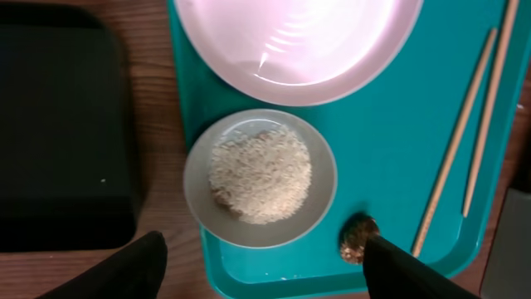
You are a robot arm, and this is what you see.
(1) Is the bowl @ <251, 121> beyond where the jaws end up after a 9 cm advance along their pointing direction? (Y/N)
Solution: Y
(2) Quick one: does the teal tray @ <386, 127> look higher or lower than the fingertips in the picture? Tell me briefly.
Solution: In the picture, the teal tray @ <386, 127> appears higher than the fingertips.
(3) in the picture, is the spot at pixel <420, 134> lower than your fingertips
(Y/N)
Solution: N.
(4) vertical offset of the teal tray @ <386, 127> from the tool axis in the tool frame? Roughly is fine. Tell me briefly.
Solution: Move 2 cm down.
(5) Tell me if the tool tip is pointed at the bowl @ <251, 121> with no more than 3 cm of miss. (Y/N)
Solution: Y
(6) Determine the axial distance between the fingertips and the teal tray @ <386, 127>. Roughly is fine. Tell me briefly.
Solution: 17 cm forward.
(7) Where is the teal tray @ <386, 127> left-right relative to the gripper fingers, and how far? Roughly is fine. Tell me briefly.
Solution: Best guess: 12 cm to the right.
